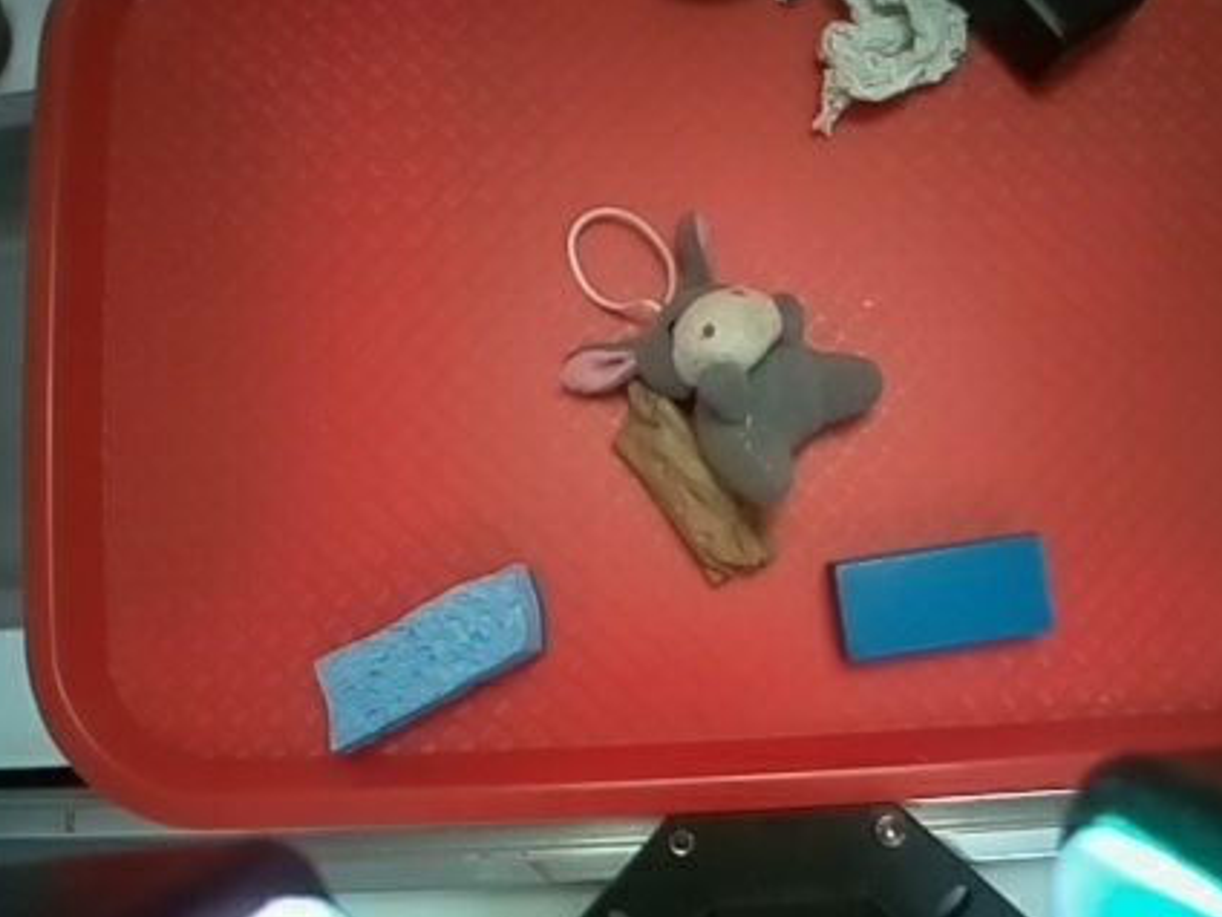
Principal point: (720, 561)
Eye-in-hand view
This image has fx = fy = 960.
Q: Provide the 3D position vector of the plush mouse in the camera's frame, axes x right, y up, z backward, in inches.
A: (0.2, 2.1, -10.4)
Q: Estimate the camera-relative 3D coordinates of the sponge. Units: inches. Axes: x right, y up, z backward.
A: (-3.2, -1.1, -10.6)
